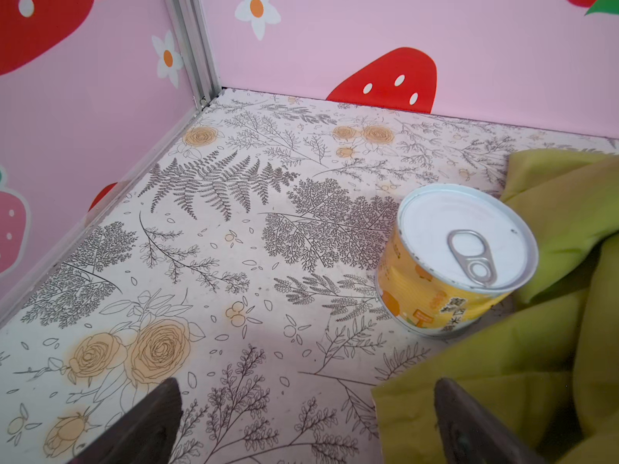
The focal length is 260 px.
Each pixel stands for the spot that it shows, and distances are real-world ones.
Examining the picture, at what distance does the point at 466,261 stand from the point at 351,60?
0.34 meters

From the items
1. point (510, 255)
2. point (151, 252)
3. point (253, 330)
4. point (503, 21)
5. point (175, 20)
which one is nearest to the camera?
point (510, 255)

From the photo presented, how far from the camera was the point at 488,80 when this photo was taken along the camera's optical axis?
1.149 ft

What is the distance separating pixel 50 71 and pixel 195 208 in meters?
0.17

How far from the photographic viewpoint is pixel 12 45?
214mm

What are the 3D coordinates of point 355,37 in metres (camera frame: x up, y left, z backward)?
(0.241, -0.061, -0.356)

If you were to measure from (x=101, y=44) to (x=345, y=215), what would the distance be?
0.30 metres

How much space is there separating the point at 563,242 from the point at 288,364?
18.8 centimetres

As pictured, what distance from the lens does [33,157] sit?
0.773 ft

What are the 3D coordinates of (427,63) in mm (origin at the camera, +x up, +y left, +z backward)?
(210, -157, -356)

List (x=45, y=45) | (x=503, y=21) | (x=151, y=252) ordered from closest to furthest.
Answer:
(x=151, y=252), (x=45, y=45), (x=503, y=21)

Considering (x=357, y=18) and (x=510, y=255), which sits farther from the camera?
(x=357, y=18)

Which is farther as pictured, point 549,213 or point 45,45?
point 45,45

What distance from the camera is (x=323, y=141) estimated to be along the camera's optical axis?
0.32 metres

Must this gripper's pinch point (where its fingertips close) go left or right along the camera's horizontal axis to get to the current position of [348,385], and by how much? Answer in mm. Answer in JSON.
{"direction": "right", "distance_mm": 25}

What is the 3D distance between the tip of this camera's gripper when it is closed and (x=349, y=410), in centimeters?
7.2

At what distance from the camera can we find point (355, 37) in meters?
0.36

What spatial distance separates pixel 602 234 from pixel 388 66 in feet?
1.02

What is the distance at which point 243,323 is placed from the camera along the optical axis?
0.583 feet

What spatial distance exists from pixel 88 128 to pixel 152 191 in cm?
10.2

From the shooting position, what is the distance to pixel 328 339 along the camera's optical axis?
0.17 m

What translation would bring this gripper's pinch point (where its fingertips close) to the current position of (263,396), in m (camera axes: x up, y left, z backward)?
(-0.037, 0.027, -0.059)

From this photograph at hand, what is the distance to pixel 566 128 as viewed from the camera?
0.36 m

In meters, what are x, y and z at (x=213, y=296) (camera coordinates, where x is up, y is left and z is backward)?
(-0.045, 0.071, -0.190)

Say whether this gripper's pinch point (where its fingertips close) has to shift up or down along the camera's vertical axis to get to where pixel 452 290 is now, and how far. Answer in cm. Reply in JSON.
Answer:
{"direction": "up", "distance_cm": 2.6}

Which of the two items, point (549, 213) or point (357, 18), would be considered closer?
point (549, 213)

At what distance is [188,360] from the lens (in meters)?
0.16
